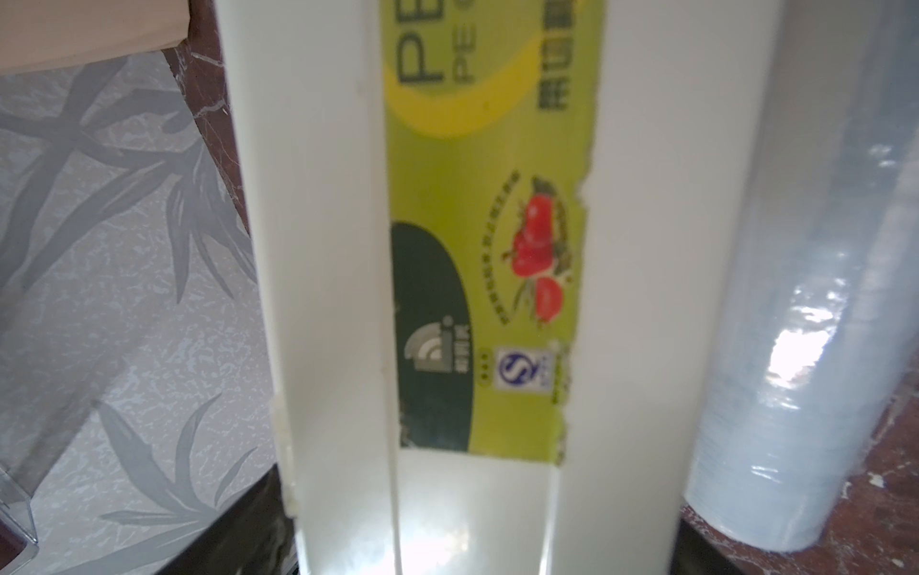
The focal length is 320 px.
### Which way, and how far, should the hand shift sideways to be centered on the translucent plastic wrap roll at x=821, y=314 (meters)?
0.119 right

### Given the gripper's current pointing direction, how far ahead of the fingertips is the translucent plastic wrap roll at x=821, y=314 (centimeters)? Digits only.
3.1

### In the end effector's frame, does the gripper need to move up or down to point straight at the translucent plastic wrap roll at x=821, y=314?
up

